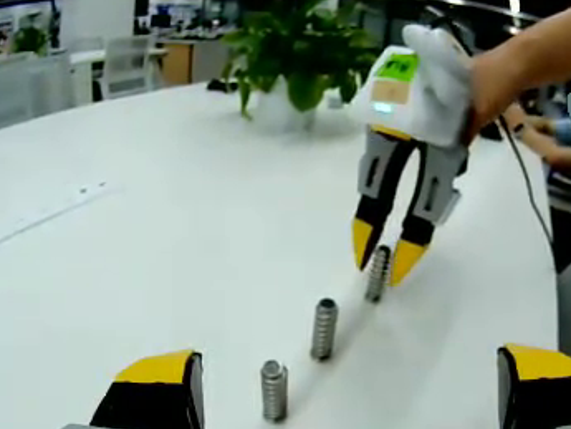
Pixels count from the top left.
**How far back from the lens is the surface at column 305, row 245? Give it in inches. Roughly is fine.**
Roughly 16 in

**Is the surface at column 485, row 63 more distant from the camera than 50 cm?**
Nope

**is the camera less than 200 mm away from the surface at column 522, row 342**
Nope

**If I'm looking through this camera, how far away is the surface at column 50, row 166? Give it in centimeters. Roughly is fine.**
Roughly 54 cm

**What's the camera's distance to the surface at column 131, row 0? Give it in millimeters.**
Roughly 4533 mm

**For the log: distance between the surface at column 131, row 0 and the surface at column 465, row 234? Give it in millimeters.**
Roughly 6047 mm

